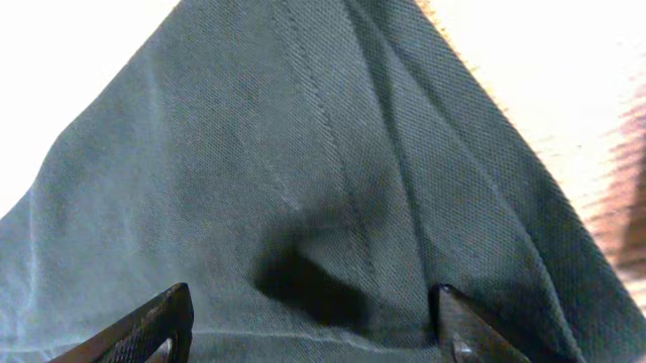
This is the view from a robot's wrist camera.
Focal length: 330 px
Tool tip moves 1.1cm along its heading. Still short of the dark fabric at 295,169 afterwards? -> yes
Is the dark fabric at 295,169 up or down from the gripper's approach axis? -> up
